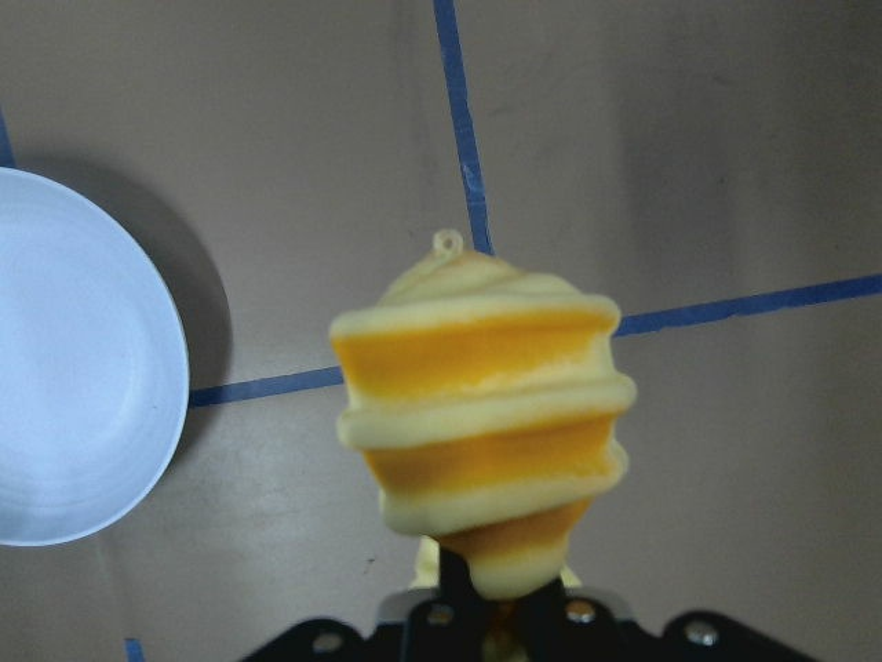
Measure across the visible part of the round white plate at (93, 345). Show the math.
Actual size ≈ 17.4 cm
Edge pixels: (94, 204), (94, 531)
Size in the image = 531 − 204 = 327 px
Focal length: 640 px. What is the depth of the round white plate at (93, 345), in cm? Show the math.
Distance from the camera = focal length × actual size ÷ size in the image = 640 × 17.4 ÷ 327 = 34.1 cm
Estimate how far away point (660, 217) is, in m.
0.332
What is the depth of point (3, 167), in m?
0.342
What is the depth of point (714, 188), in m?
0.328
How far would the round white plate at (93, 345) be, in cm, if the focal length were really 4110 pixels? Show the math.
Distance from the camera = focal length × actual size ÷ size in the image = 4110 × 17.4 ÷ 327 = 218.7 cm
